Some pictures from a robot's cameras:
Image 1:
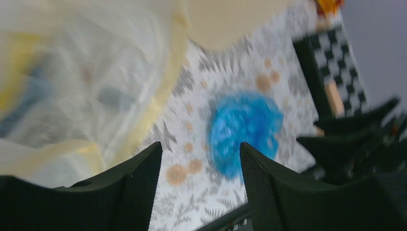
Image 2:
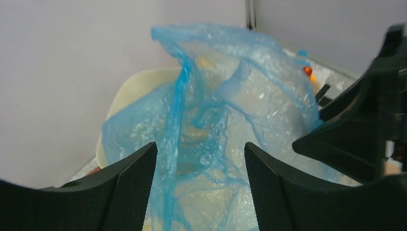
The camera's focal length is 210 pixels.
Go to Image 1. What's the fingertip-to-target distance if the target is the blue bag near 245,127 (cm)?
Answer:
approx. 28.6 cm
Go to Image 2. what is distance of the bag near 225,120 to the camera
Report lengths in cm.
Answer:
approx. 28.0 cm
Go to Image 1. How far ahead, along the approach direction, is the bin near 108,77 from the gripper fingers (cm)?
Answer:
approx. 18.3 cm
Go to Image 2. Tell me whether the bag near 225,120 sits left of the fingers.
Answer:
no
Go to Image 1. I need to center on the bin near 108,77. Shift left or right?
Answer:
left
